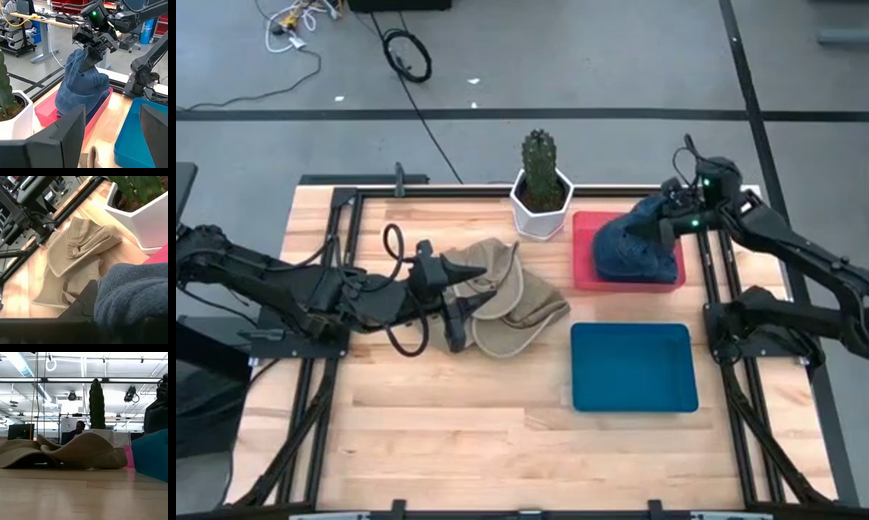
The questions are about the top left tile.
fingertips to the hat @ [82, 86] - 13.6 in
